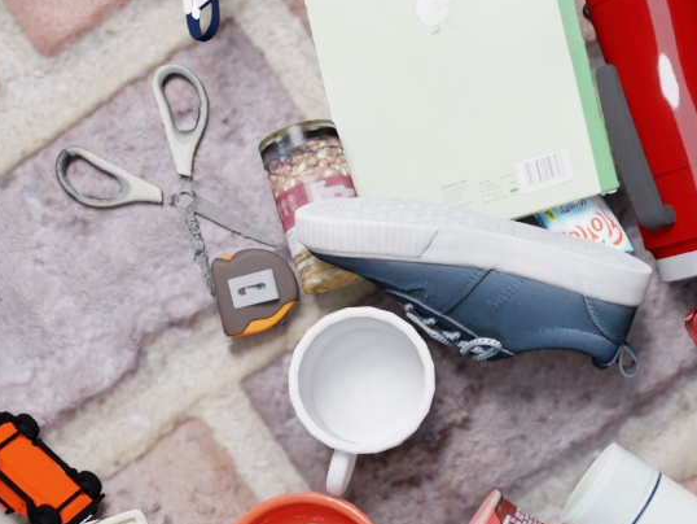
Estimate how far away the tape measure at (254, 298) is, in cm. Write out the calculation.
Edge pixels: (242, 249), (265, 331)
True size: about 5.8 cm
Size in pixels = sqrt((265 - 242)^2 + (331 - 249)^2) = 85 px
Focal length: about 1190 px
Depth = focal length * true size / size in pixels = 1190 * 5.8 / 85 = 81.2 cm
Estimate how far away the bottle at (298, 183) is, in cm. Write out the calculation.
Edge pixels: (293, 124), (343, 287)
True size: about 11.5 cm
Size in pixels = sqrt((343 - 293)^2 + (287 - 124)^2) = 170 px
Depth = focal length * true size / size in pixels = 1190 * 11.5 / 170 = 80.5 cm
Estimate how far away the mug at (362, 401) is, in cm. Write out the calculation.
Edge pixels: (342, 309), (342, 496)
True size: about 12.3 cm
Size in pixels = 496 - 309 = 187 px
Depth = focal length * true size / size in pixels = 1190 * 12.3 / 187 = 78.3 cm
